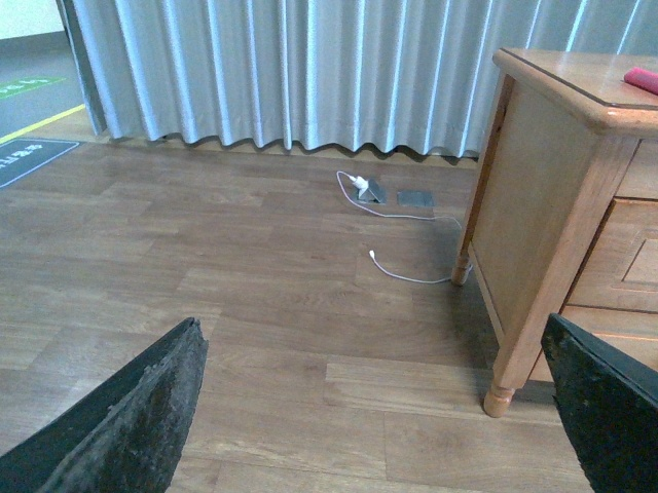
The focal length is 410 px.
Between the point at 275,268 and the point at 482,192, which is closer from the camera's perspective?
the point at 482,192

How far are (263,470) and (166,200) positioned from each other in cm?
99.7

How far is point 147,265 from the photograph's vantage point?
1052 mm

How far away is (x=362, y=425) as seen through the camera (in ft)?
2.262

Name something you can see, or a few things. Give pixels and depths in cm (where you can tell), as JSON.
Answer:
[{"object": "white cable", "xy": [411, 280]}, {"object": "wood floor", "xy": [207, 278], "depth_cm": 101.7}]

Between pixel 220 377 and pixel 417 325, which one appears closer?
pixel 220 377

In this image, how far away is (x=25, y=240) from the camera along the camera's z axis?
3.688ft

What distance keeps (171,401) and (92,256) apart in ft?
3.801

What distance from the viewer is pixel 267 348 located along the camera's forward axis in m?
0.834

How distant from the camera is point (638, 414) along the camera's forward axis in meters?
0.071

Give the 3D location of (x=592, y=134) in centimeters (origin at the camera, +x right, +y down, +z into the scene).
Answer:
(27.6, -12.4, 42.6)

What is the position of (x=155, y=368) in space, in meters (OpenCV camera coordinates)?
(-0.033, 0.022, 0.078)

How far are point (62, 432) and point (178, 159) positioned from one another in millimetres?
1741

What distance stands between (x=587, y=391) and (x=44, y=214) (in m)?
1.501

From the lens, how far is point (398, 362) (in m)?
0.813

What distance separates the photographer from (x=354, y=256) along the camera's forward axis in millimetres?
1124

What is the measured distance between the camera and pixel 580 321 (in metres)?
0.555
